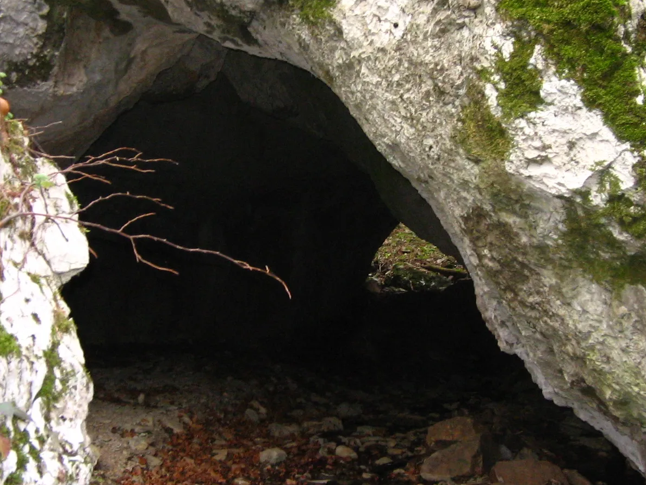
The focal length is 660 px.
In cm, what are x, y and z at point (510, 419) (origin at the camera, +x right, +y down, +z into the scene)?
(149, 140, 524)

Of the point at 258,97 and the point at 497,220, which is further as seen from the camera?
the point at 258,97

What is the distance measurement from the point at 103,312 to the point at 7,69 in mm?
4026

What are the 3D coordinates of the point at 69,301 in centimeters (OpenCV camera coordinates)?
(-274, 64, 716)

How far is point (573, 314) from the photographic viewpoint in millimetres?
2562

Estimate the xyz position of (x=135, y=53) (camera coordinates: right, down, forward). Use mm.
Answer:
(-1211, -1223, 4284)

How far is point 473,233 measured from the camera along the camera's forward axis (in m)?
2.79

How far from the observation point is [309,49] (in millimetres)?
3078

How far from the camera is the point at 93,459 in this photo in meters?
2.06

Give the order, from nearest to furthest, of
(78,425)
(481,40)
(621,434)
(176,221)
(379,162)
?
(78,425) < (481,40) < (621,434) < (379,162) < (176,221)

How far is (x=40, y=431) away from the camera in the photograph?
6.05 ft

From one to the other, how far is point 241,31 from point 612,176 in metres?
2.06

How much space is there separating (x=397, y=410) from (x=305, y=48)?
3690 mm

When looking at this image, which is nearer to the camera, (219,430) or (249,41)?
(249,41)

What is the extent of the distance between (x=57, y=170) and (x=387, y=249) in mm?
10421

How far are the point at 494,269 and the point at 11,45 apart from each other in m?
2.93

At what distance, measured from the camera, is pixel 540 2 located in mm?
2318

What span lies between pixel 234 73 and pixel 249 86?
17 cm

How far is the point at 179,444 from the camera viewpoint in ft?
15.3

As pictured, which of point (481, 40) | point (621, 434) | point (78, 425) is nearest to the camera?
point (78, 425)

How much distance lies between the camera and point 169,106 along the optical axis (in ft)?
21.3

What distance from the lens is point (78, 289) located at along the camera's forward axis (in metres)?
7.23
